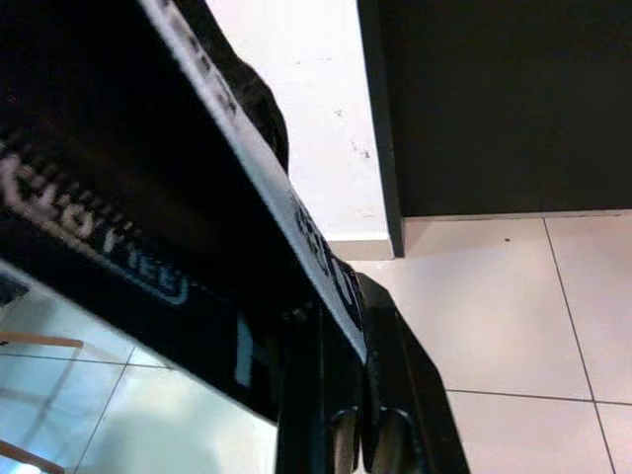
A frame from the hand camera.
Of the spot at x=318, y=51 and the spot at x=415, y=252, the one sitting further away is the spot at x=415, y=252.
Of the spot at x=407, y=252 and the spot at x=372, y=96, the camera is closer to the spot at x=372, y=96.
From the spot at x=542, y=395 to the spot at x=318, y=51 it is 76.5 cm.
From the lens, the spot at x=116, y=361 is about 98.8 cm away.
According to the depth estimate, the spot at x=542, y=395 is 77.6 cm from the camera.
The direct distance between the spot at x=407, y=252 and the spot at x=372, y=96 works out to 46.2 cm.
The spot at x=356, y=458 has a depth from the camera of 6.5 cm.
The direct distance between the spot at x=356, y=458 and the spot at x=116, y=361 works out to 109.0 cm.
